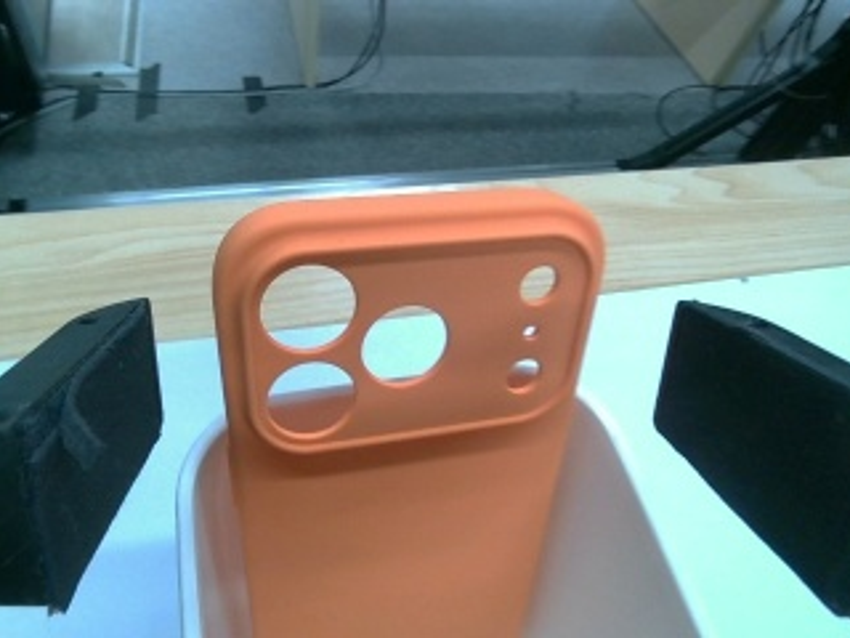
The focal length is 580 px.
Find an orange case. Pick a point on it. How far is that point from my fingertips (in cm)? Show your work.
Where the fingertips would meet: pixel (400, 352), depth ≈ 11.2 cm
Orange case: pixel (391, 503), depth ≈ 12.9 cm
Forward = object depth − fingertip depth = 12.9 − 11.2 = 1.7 cm
Right of the fingertips ≈ 0.0 cm
Down from the fingertips ≈ 3.5 cm
Distance = √(forward² + right² + down²) = √(1.7² + 0.0² + 3.5²) = 3.9 cm
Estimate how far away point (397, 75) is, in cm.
155.8
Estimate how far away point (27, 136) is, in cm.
131.3
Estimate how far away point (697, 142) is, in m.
1.34
